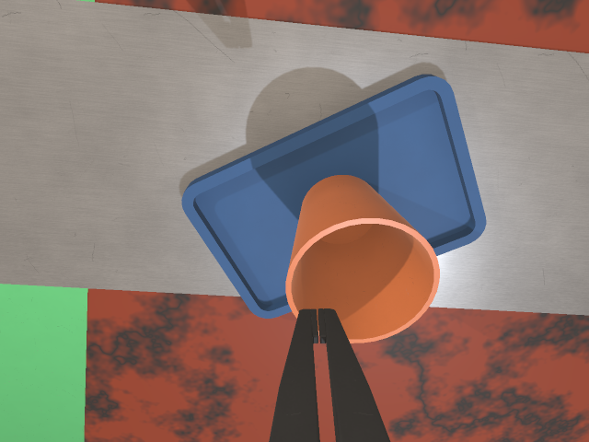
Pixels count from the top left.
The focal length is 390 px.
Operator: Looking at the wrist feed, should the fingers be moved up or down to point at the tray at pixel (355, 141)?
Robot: Head up to aim at the tray.
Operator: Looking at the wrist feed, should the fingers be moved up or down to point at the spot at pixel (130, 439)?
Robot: Head down to aim at the spot at pixel (130, 439).
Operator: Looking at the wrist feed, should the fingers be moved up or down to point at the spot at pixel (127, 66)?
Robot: Head up to aim at the spot at pixel (127, 66).
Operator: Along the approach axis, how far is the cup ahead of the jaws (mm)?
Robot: 109 mm ahead.
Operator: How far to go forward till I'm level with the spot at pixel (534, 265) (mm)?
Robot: Roughly 141 mm.
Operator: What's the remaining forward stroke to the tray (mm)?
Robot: 138 mm or so.
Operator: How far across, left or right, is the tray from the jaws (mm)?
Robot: It's 34 mm right.
